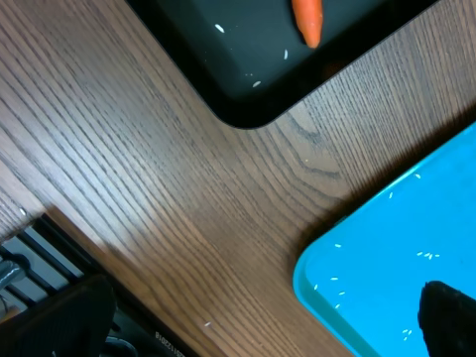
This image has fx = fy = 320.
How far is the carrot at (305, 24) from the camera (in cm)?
20.0
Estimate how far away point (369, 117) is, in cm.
24.3
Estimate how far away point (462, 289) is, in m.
0.33
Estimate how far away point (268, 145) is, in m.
0.24
